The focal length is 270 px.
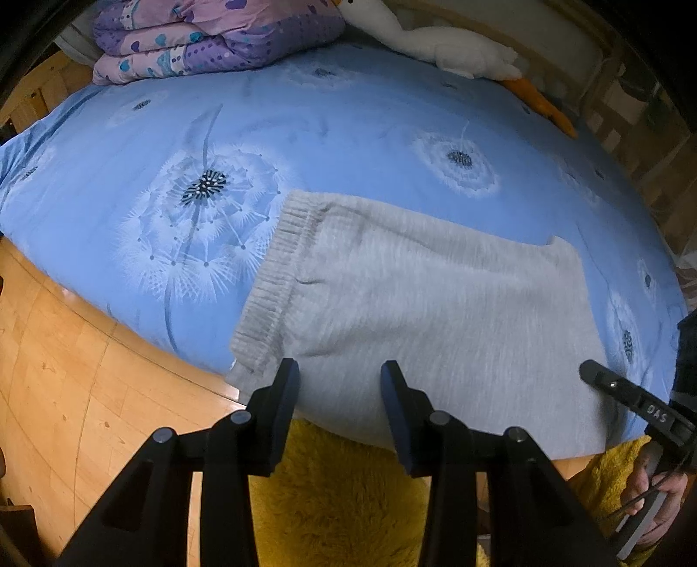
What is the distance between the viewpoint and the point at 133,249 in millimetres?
171

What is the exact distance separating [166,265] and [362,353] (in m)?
0.152

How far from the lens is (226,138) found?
25.6 cm

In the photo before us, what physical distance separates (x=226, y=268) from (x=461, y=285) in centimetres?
16.6

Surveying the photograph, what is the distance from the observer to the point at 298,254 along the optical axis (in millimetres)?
164

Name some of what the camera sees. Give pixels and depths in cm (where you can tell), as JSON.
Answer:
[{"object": "white plush goose", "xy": [436, 43]}, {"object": "folded purple quilt", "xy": [209, 35]}, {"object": "yellow fluffy garment", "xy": [340, 493]}, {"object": "blue bed sheet", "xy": [348, 131], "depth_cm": 28.6}]

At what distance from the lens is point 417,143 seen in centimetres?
29.8

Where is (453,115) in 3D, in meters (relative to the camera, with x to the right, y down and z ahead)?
(0.209, -0.329, 0.370)

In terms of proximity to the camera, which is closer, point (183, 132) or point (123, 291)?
point (123, 291)

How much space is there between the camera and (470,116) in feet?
1.273

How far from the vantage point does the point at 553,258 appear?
0.206 meters

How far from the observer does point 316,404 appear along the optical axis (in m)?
0.133

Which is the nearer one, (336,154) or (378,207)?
(378,207)

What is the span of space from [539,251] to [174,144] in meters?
0.426

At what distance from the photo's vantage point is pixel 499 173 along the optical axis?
0.993 ft

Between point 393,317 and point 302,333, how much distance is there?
54 millimetres

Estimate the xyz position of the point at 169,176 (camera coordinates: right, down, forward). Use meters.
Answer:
(-0.173, -0.123, 0.212)

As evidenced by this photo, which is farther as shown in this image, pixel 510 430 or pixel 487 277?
pixel 487 277
